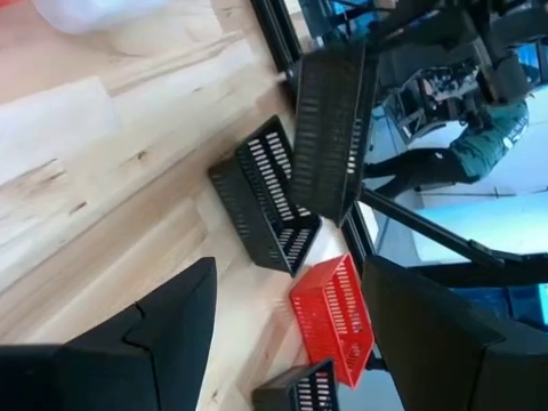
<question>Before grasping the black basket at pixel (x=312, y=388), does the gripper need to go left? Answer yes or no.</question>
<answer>No</answer>
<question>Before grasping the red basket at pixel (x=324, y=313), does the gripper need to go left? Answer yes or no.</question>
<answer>No</answer>
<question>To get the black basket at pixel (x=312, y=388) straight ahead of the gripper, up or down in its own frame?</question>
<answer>Go down.</answer>
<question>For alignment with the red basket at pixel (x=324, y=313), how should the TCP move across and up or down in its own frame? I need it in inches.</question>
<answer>The gripper should go 3.1 inches to the right and 9.2 inches down.</answer>
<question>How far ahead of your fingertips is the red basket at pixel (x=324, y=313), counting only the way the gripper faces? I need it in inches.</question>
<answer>Roughly 12.1 inches ahead of the tips.</answer>
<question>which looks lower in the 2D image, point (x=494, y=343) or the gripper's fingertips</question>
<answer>Point (x=494, y=343) is lower in the 2D image.</answer>
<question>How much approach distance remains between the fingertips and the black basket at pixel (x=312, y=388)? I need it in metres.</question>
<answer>0.255 metres in the pointing direction.</answer>
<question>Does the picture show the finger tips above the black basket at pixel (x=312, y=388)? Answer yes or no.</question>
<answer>Yes.</answer>
